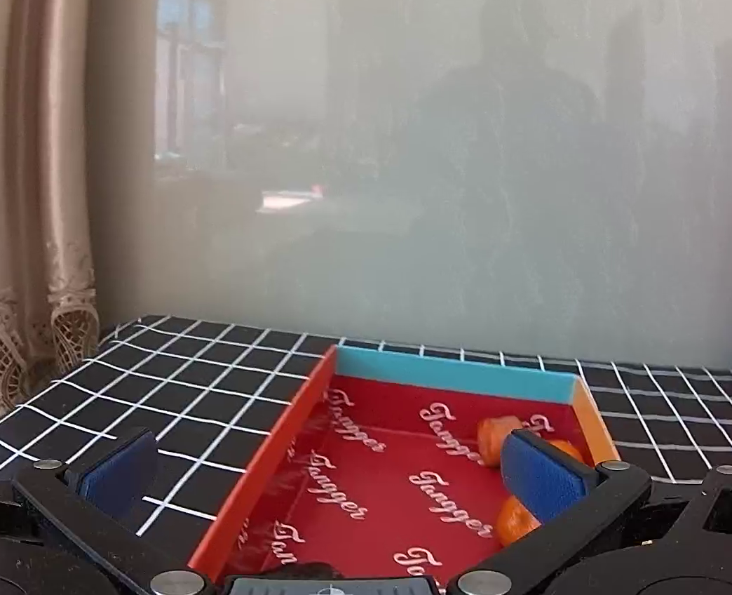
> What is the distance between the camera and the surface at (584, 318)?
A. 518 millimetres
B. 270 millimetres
A.
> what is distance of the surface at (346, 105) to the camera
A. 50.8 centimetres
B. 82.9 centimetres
A.
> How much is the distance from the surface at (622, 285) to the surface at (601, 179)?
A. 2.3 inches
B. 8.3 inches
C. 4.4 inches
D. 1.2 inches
C.
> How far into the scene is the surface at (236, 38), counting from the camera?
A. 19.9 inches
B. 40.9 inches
A.
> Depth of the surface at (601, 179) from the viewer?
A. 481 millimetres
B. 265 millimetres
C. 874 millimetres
A.
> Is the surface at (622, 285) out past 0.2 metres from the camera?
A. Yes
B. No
A.
